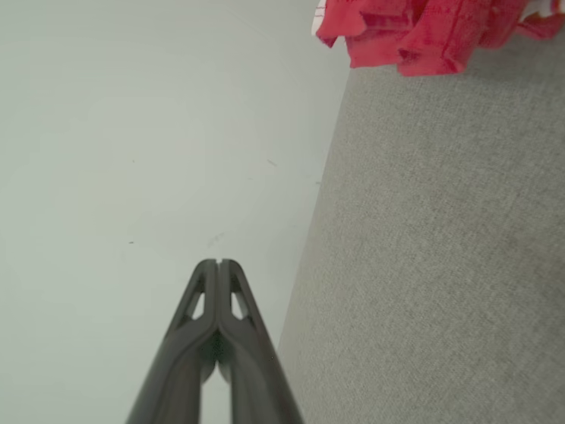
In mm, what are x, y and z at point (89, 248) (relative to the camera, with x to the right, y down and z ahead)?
(-200, 38, 364)

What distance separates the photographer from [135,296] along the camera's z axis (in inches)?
15.38

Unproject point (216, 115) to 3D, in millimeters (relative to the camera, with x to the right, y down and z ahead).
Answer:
(-61, -90, 347)

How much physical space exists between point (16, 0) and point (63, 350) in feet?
1.195

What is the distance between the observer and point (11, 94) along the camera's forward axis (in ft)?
0.997

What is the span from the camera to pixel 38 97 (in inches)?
12.17

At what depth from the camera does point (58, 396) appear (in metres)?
0.427

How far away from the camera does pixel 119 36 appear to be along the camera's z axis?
31.5cm

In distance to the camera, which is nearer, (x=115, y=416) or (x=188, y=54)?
(x=188, y=54)

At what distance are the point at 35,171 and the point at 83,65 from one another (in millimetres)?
112

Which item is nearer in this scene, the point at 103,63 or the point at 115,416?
the point at 103,63

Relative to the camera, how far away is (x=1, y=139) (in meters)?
0.314

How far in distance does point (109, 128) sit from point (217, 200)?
0.405 feet

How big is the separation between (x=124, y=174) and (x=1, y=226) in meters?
0.140

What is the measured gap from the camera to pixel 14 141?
1.039 ft

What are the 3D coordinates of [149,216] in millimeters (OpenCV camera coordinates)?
(-133, 6, 364)

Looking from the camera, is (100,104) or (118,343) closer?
(100,104)

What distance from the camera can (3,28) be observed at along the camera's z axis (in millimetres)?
288

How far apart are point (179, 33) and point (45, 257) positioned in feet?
0.858

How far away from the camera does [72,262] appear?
366 millimetres

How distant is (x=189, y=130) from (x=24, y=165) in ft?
0.534
